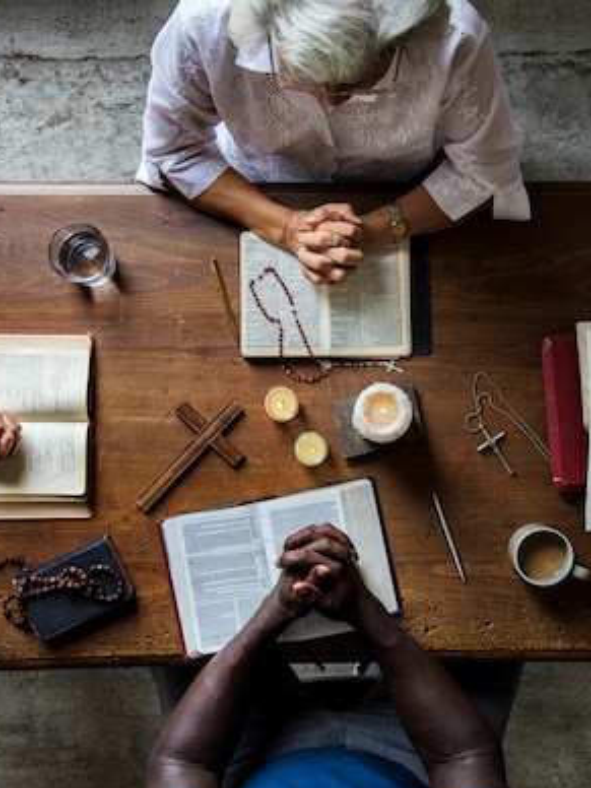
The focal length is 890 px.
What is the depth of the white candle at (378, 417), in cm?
165.3
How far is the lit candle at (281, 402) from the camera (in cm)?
170.8
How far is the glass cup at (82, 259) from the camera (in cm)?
172.1
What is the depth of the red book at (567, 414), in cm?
171.5
